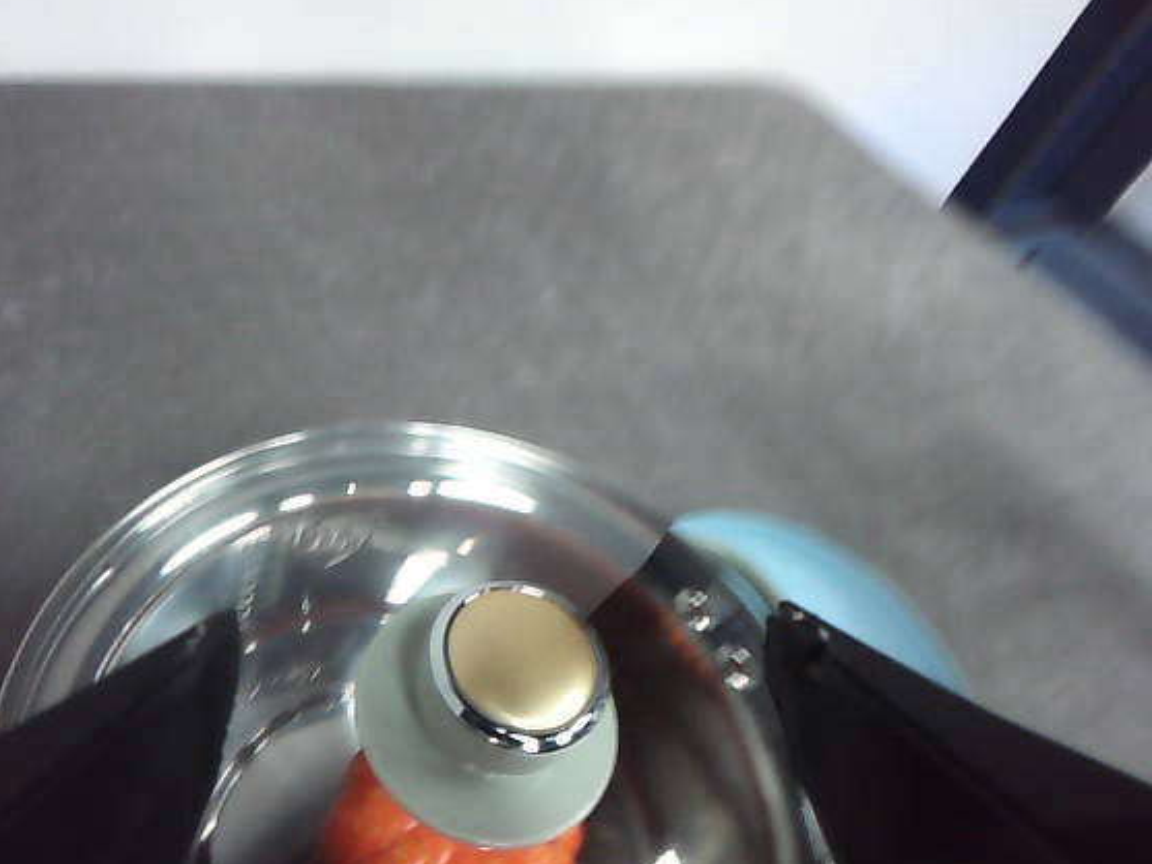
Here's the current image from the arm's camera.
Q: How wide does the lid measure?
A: around 63 mm
